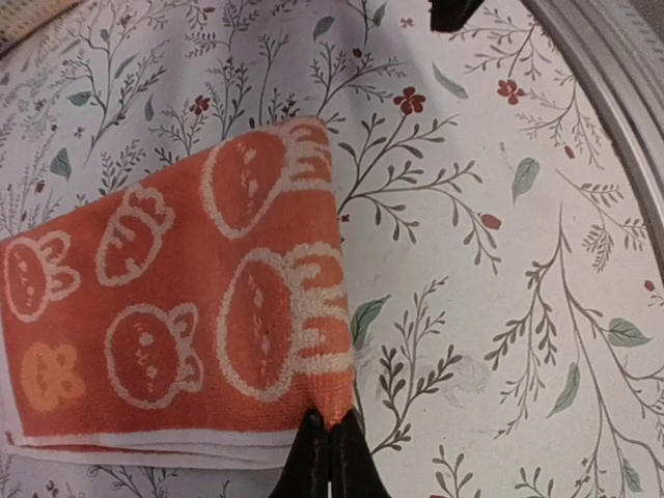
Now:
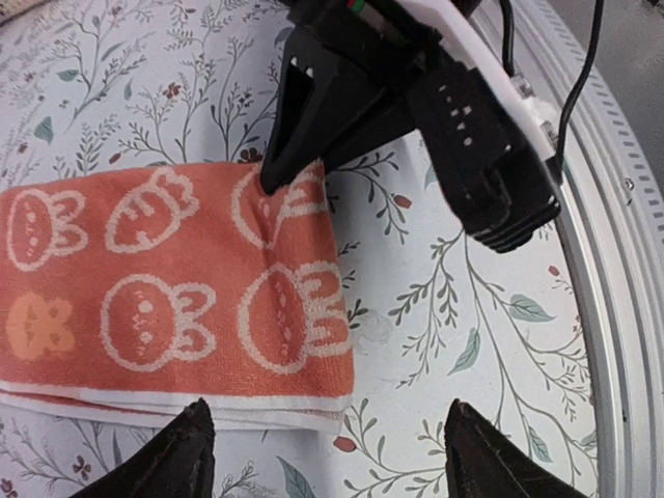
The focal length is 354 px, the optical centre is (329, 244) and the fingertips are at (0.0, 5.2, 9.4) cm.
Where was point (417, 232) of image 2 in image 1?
[510, 258]
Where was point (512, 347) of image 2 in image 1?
[610, 377]
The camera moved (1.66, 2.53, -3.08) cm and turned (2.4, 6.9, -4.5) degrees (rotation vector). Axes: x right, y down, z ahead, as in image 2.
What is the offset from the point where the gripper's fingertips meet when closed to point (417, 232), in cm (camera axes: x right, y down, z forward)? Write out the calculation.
Match in image 1: (510, 258)
Lens distortion: large, but it mostly cancels out here
With the camera's turn undone = (510, 258) rotated by (-2.4, -6.9, 4.5) degrees = (458, 284)
Parallax in y = 284 - 232 = 52 px
Pixels from centre = 284 - 244 = 40 px
Depth = (focal length × move down - pixels from centre × move ahead) / parallax = (354 × 2.53 - 40 × (-3.08)) / 52 = (895.62 - (-123.2)) / 52 = 1018.82 / 52 = 19.6 cm
Right of the camera = (x - centre x) × depth / focal length = (417 - 329) × 19.6 / 354 = 4.9 cm
Down from the camera = (y - centre y) × depth / focal length = (232 - 244) × 19.6 / 354 = -0.7 cm
From the fingertips = (right, down, depth) - fingertips = (4.9, -0.7, 19.6) - (0.0, 5.2, 9.4) = (4.9, -5.9, 10.2) cm
Between the fingers? no
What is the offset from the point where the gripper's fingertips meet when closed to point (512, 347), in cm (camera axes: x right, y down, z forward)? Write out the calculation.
Match in image 1: (610, 377)
Lens distortion: too large to triangulate
Depth by eye ≈ 17.1 cm
Right of the camera ≈ 10.0 cm
Down from the camera ≈ 5.6 cm
From the fingertips = (right, down, depth) - fingertips = (10.0, 5.6, 17.1) - (0.0, 5.2, 9.4) = (10.0, 0.4, 7.7) cm
Between the fingers? no
